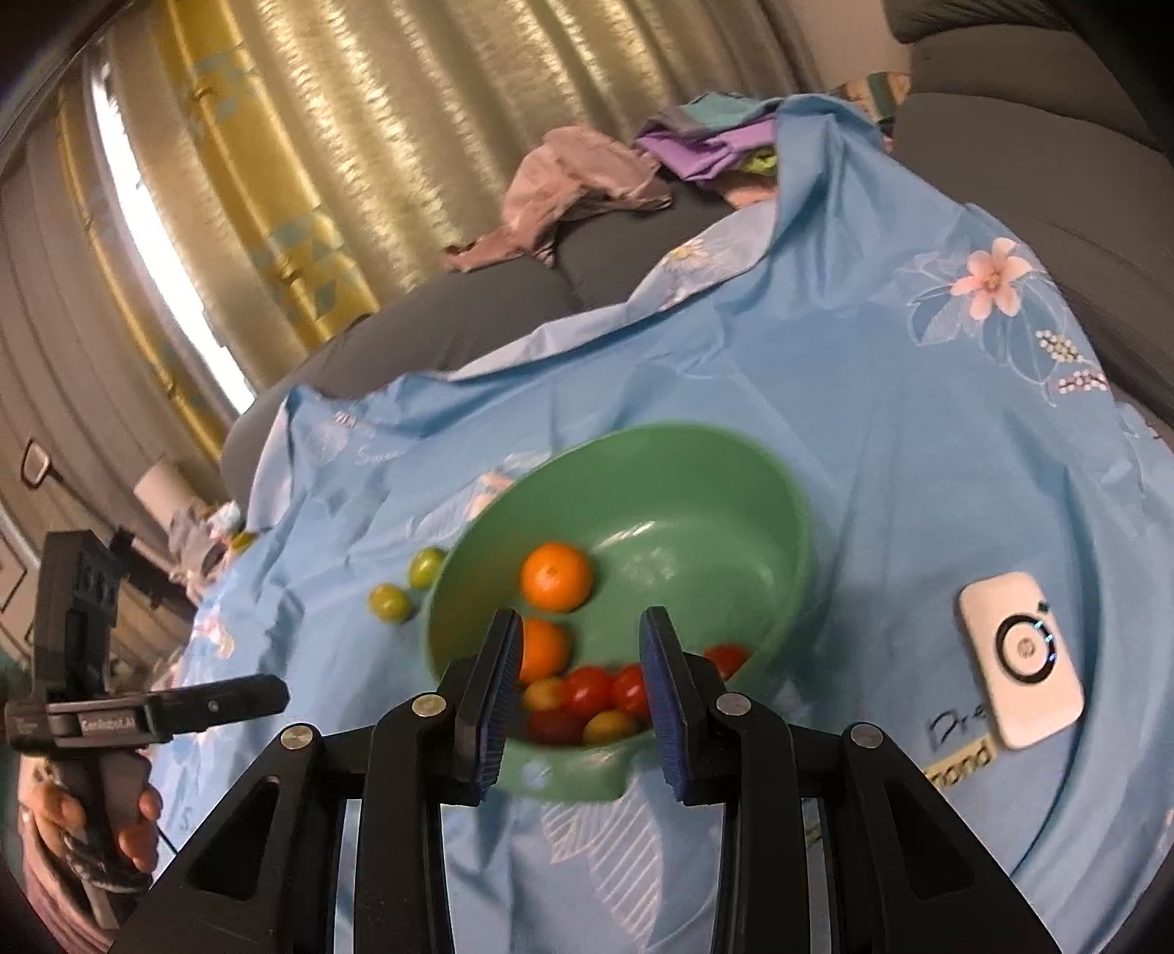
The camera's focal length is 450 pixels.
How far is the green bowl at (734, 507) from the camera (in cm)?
28.2
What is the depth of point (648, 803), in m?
0.181
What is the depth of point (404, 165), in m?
0.797
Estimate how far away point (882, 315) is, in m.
0.408
